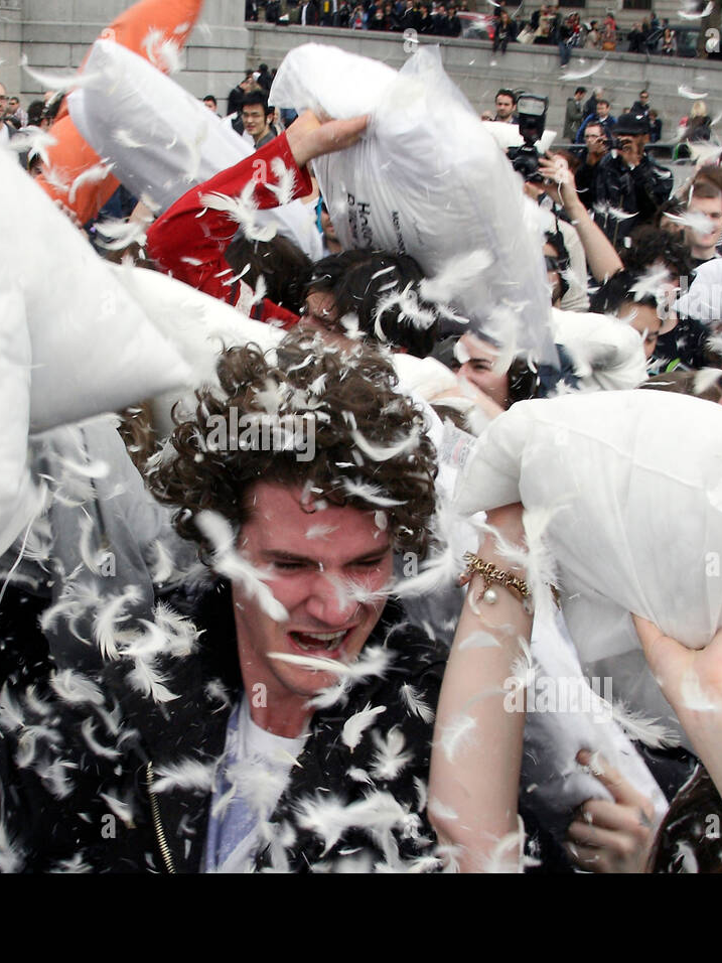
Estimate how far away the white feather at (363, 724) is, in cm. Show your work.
Edges: (381, 705), (348, 747)
True size ≈ 7.1 cm
Apparent size = sqrt((381 - 348)^2 + (747 - 705)^2) = 53 px
Focal length ≈ 1260 px
Distance = focal length * true size / apparent size = 1260 * 7.1 / 53 = 168.8 cm
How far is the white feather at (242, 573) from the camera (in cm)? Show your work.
Edges: (198, 513), (281, 621)
True size ≈ 18.8 cm
Apparent size = sqrt((281 - 198)^2 + (621 - 513)^2) = 136 px
Distance = focal length * true size / apparent size = 1260 * 18.8 / 136 = 174.2 cm
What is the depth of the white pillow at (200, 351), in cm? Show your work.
Edges: (116, 266), (213, 383)
True size ≈ 23.3 cm
Apparent size = sqrt((213 - 116)^2 + (383 - 266)^2) = 152 px
Distance = focal length * true size / apparent size = 1260 * 23.3 / 152 = 193.1 cm
